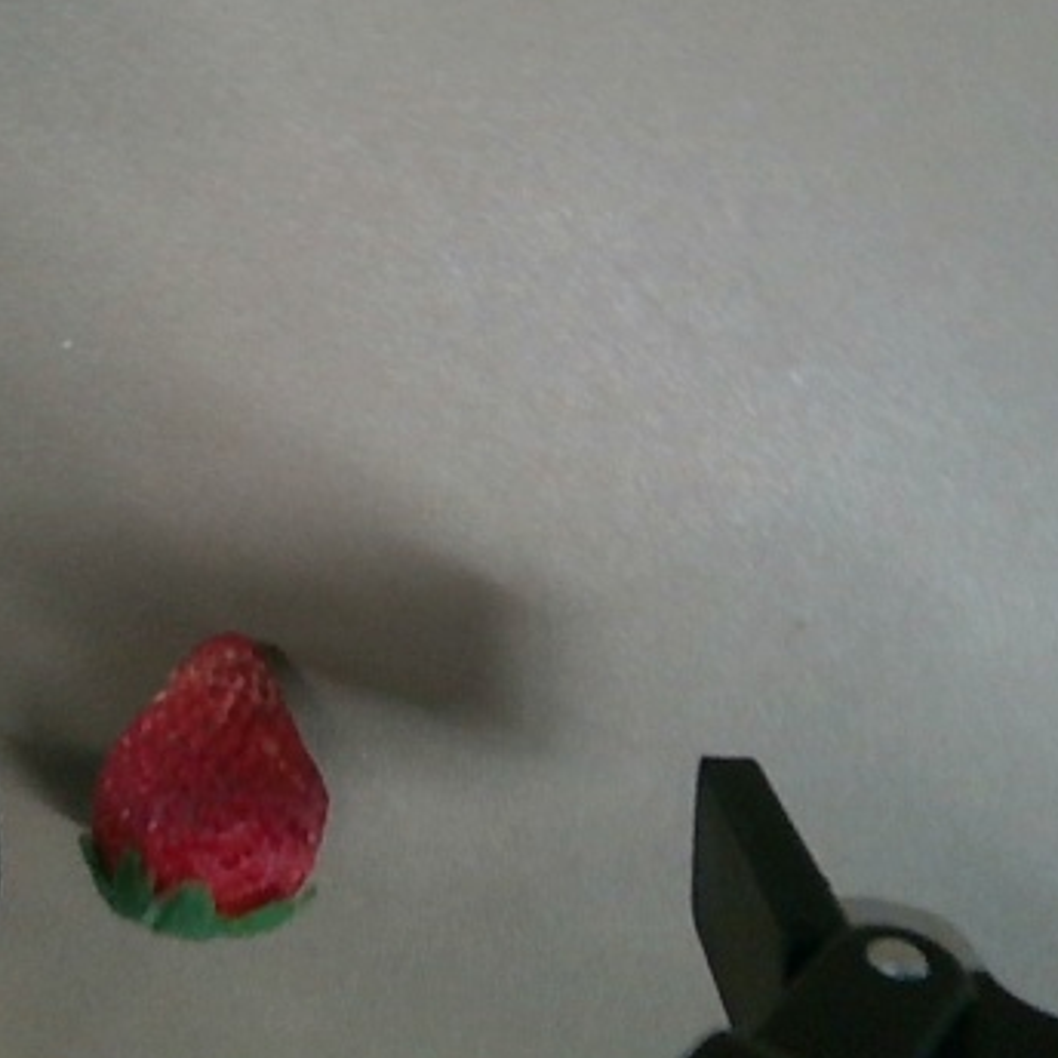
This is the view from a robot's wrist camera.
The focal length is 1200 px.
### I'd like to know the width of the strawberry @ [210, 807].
Approx. 30 millimeters.

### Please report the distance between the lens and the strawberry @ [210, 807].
Approx. 147 millimeters.

